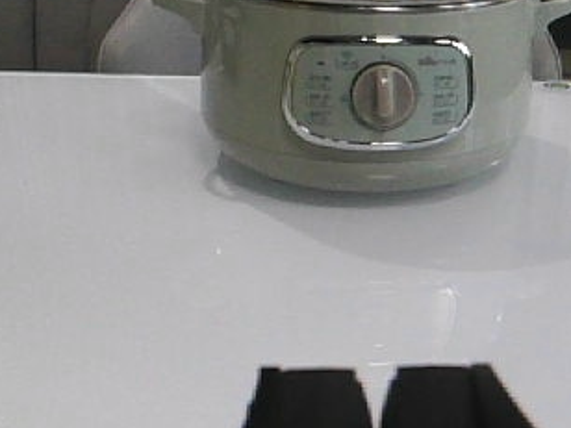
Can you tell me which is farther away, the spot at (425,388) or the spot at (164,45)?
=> spot at (164,45)
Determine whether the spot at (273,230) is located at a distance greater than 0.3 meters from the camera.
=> yes
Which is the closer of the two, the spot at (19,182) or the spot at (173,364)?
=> spot at (173,364)
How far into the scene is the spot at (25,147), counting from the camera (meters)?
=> 0.726
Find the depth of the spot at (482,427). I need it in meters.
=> 0.105
